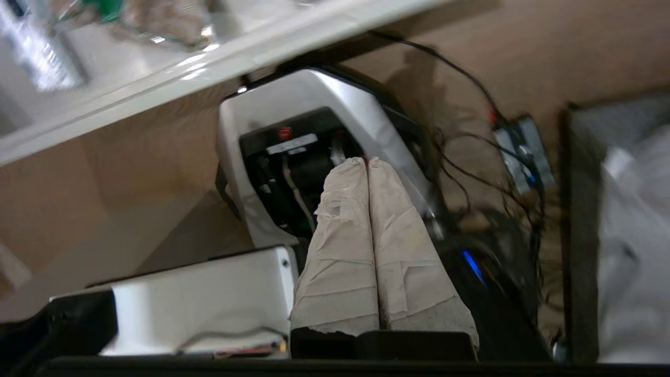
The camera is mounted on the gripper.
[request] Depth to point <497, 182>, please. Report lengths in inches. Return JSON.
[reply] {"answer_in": 41}
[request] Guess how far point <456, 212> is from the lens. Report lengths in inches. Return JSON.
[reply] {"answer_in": 44}
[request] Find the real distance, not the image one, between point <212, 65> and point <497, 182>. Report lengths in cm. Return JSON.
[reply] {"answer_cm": 92}
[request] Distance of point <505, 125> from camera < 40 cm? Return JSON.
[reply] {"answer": false}
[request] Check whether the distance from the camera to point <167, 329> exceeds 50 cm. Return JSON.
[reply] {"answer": false}
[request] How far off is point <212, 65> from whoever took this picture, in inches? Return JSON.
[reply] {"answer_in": 15}
